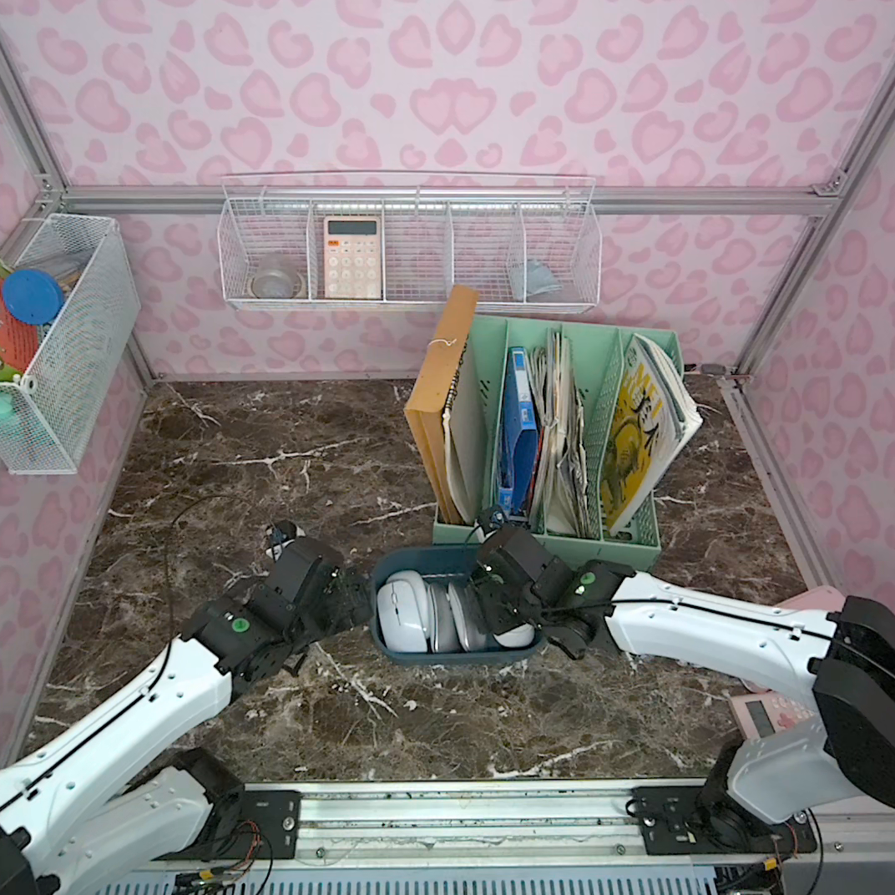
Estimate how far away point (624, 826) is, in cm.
75.1
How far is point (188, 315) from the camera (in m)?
1.164
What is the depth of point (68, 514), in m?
1.018
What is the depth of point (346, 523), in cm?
102.4
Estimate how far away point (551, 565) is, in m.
0.663
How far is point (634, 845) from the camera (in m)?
0.734
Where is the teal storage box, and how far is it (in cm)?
(429, 558), 95.1 cm
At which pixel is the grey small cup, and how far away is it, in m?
(533, 277), 1.028 m
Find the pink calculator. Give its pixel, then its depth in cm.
(351, 255), 95.9 cm
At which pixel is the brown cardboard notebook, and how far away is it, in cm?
(425, 410), 73.4 cm
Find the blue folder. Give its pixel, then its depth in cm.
(518, 487), 97.4 cm
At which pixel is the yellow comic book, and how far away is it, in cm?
(660, 411), 84.4 cm
